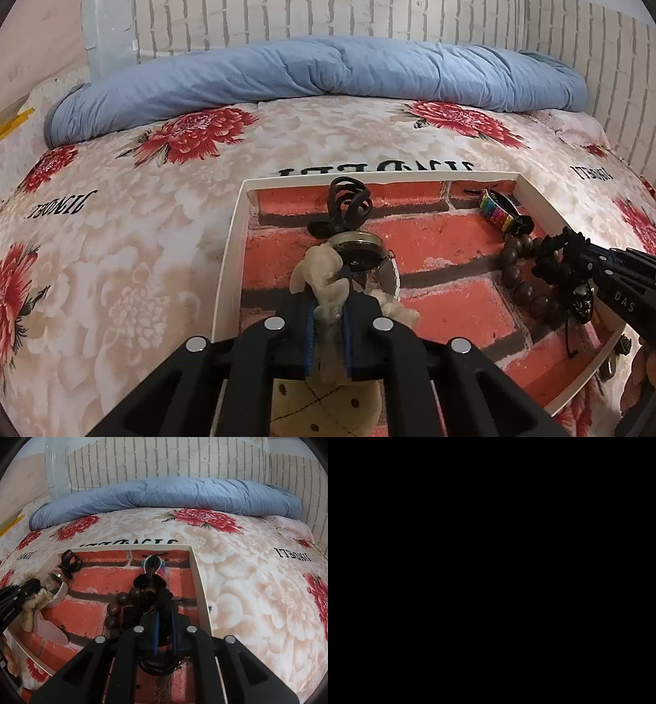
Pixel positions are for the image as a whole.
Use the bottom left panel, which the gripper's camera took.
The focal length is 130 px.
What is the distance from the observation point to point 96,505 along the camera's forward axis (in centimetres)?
51.5

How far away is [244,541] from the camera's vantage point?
0.969ft

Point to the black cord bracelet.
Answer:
(162, 599)

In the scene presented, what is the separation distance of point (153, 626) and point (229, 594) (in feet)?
0.469

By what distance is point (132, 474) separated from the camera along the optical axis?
73.8cm

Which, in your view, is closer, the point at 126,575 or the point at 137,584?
the point at 137,584

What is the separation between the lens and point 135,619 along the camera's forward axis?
11.6cm

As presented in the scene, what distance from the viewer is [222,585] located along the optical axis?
190 mm

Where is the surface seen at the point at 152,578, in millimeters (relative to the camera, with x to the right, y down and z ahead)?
(-16, 10, 174)

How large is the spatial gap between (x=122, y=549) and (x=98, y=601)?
111 mm

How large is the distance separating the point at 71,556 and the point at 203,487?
1.951 feet

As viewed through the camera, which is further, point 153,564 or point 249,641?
point 153,564

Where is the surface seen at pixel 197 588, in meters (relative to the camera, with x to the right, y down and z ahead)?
(0.046, 0.023, 0.176)

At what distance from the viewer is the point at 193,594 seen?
182 millimetres

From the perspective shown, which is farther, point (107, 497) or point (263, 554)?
point (107, 497)

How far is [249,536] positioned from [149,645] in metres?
0.413

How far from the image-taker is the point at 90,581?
0.200 metres

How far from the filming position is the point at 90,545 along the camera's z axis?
0.299 metres
